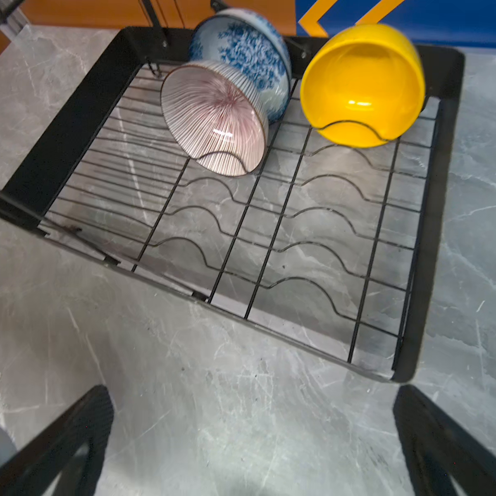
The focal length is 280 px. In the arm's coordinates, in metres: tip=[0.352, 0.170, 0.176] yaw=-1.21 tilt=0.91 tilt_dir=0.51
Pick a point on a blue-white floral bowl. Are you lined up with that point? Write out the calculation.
Blue-white floral bowl: pixel (227, 40)
Spot straight below the gripper: (290, 384)
Gap right in the image: about -0.045 m
Gap up in the image: about 0.327 m
Image right, in the arm's axes = (cos(yaw), sin(yaw)) = (cos(-1.21), sin(-1.21)) = (0.353, -0.936)
Image up, in the arm's axes = (-sin(yaw), cos(yaw)) = (0.936, 0.353)
Move = gap right * image right + gap up * image up = -0.045 * (0.353, -0.936) + 0.327 * (0.936, 0.353) = (0.290, 0.158) m
Target = tip + move = (0.352, 0.170) + (0.290, 0.158) = (0.642, 0.328) m
Length of the move = sqrt(0.290^2 + 0.158^2) = 0.330 m
Lined up (within 0.02 m)? 0.330 >= 0.02, so no
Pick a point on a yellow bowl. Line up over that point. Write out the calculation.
Yellow bowl: pixel (362, 83)
Spot straight below the gripper: (290, 384)
Gap right in the image: about 0.092 m
Gap up in the image: about 0.257 m
Image right, in the arm's axes = (cos(yaw), sin(yaw)) = (cos(-1.21), sin(-1.21)) = (0.353, -0.936)
Image up, in the arm's axes = (-sin(yaw), cos(yaw)) = (0.936, 0.353)
Move = gap right * image right + gap up * image up = 0.092 * (0.353, -0.936) + 0.257 * (0.936, 0.353) = (0.273, 0.005) m
Target = tip + move = (0.352, 0.170) + (0.273, 0.005) = (0.625, 0.175) m
Length of the move = sqrt(0.273^2 + 0.005^2) = 0.273 m
Lined up before moving (within 0.02 m)? 0.273 >= 0.02, so no
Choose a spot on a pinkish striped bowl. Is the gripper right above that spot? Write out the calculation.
Pinkish striped bowl: pixel (215, 119)
Spot straight below the gripper: (290, 384)
Gap right in the image: about -0.067 m
Gap up in the image: about 0.257 m
Image right, in the arm's axes = (cos(yaw), sin(yaw)) = (cos(-1.21), sin(-1.21)) = (0.353, -0.936)
Image up, in the arm's axes = (-sin(yaw), cos(yaw)) = (0.936, 0.353)
Move = gap right * image right + gap up * image up = -0.067 * (0.353, -0.936) + 0.257 * (0.936, 0.353) = (0.217, 0.153) m
Target = tip + move = (0.352, 0.170) + (0.217, 0.153) = (0.569, 0.323) m
Length of the move = sqrt(0.217^2 + 0.153^2) = 0.266 m
Lined up (within 0.02 m)? 0.266 >= 0.02, so no
